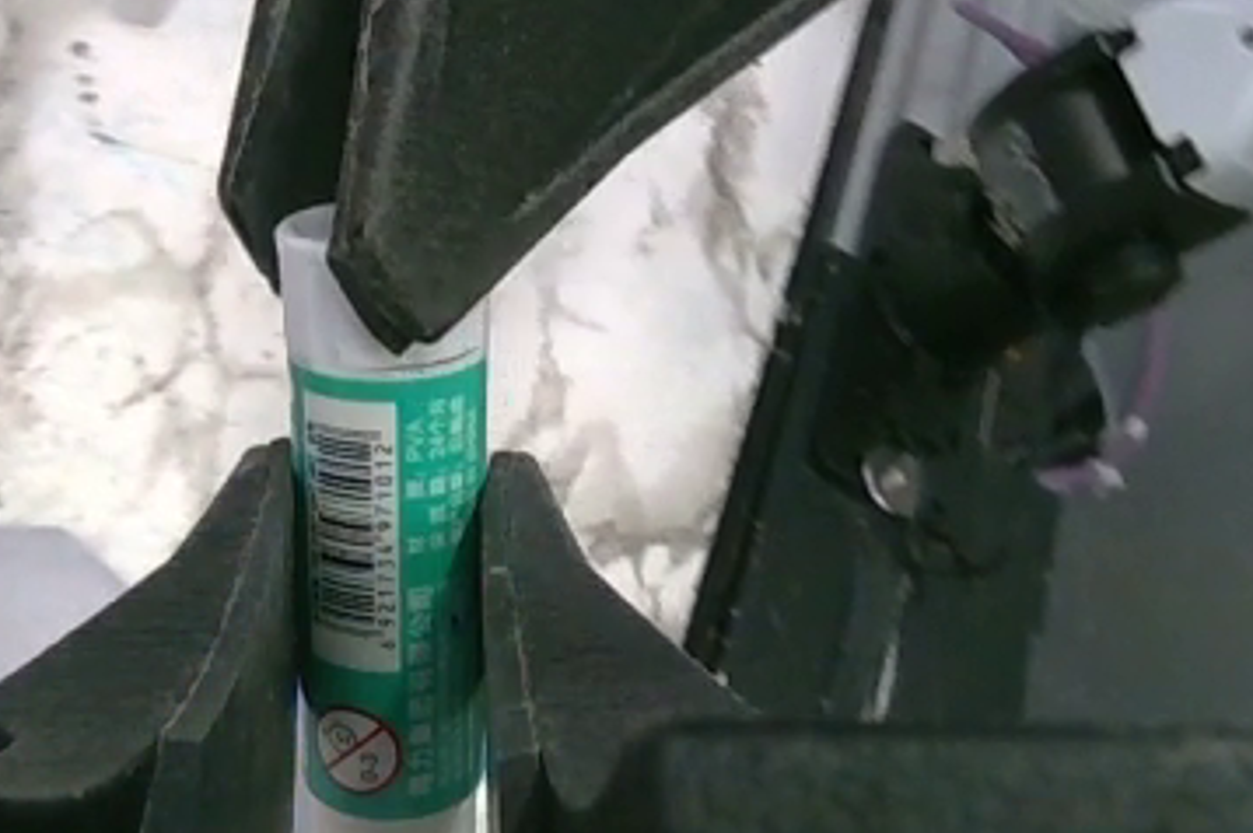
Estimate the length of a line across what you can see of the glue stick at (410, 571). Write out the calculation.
Physical span ≈ 1.3 cm
Opposite edges: (305, 577), (476, 568)
Apparent span = √((476 − 305)² + (577 − 568)²) = 171 px
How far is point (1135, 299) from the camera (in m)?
0.47
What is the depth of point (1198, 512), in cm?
59.4
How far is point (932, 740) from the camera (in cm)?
3.3
